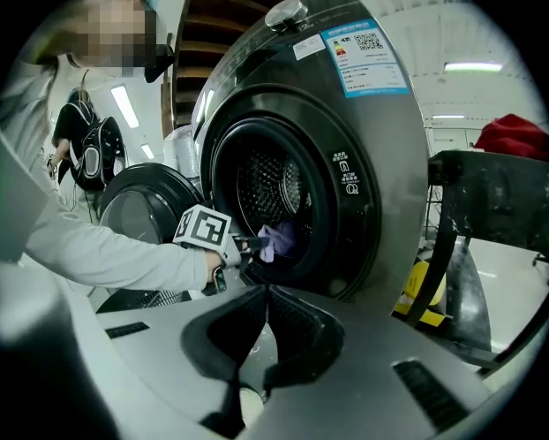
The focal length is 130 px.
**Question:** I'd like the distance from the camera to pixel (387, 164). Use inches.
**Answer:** 3.9 inches

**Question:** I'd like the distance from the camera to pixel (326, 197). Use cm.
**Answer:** 16.3 centimetres

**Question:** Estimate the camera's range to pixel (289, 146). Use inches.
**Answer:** 6.7 inches

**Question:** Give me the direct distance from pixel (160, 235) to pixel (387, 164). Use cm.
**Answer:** 50.7 centimetres

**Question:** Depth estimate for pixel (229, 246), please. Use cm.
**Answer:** 21.4 centimetres

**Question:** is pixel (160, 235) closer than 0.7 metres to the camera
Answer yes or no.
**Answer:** yes

